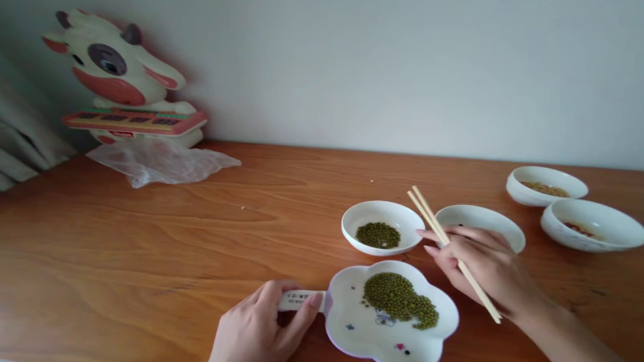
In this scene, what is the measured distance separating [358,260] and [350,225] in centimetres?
6.9

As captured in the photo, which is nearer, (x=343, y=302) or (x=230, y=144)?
(x=343, y=302)

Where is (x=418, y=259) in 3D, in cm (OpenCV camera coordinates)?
(14.3, 15.4, 33.2)

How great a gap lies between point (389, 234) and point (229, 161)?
1.284 feet

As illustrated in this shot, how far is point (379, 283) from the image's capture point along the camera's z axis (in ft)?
0.954

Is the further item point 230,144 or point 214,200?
point 230,144

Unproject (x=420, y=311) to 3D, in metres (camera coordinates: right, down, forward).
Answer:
(0.118, 0.208, 0.256)

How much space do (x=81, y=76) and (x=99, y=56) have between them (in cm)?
8.9

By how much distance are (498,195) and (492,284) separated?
0.321 m

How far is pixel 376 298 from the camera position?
0.272m

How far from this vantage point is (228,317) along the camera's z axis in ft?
0.751

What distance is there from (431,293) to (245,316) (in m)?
0.210

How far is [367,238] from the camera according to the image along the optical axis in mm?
358

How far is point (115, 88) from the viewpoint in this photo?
54.1cm

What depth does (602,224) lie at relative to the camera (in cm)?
35.2

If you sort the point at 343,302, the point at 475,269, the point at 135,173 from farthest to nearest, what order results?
1. the point at 135,173
2. the point at 343,302
3. the point at 475,269

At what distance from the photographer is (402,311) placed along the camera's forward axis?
25.7 centimetres

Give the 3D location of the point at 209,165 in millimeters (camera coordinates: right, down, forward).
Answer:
(-235, -38, 526)

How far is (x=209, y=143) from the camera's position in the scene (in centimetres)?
66.4

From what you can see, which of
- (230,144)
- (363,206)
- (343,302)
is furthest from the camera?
(230,144)

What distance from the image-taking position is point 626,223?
0.332 meters

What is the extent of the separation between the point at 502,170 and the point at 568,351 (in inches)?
18.31

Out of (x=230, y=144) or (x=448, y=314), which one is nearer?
(x=448, y=314)
